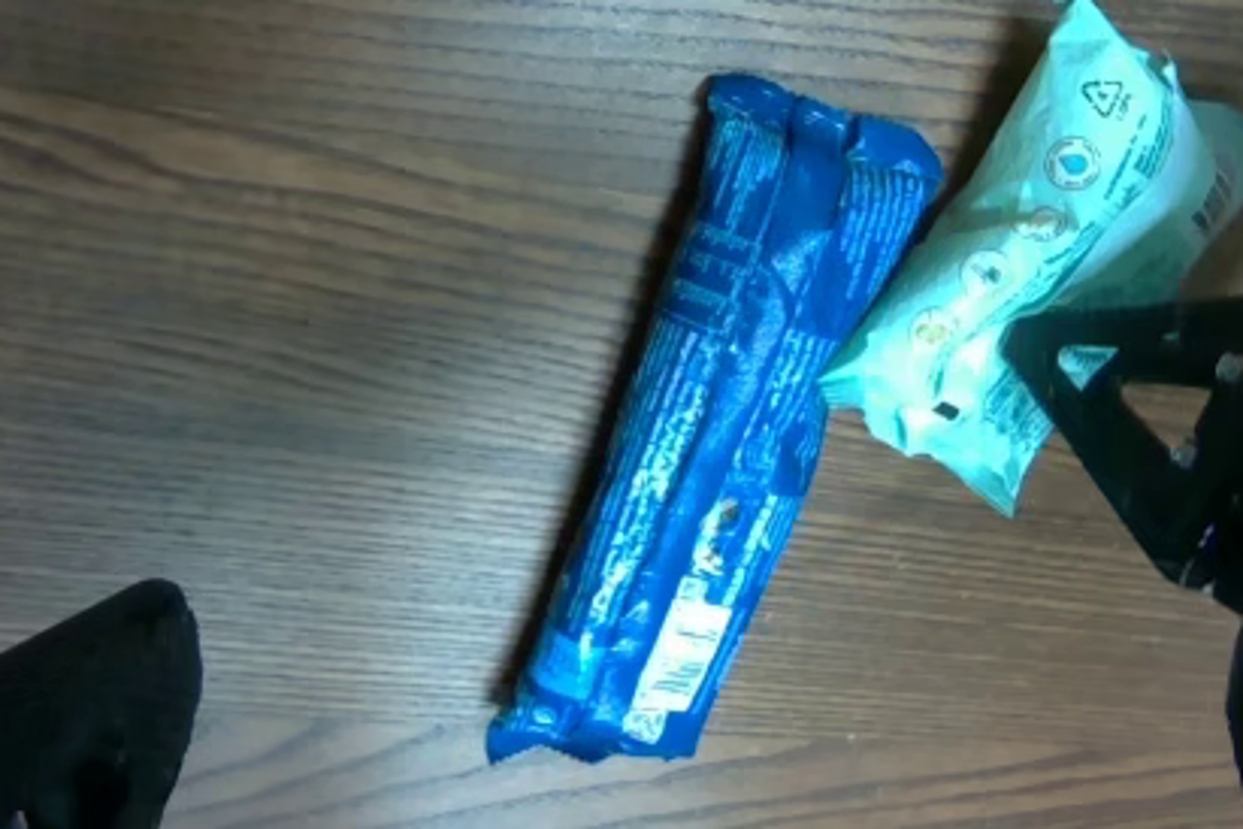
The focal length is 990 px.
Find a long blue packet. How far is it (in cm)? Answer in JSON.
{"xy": [821, 173], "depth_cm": 23.6}
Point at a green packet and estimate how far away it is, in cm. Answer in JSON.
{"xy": [1108, 186], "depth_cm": 23.8}
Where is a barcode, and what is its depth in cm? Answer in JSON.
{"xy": [1217, 204], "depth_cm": 25.7}
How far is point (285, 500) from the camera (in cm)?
25.3
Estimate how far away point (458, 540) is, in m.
0.268
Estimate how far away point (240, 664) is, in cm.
26.5
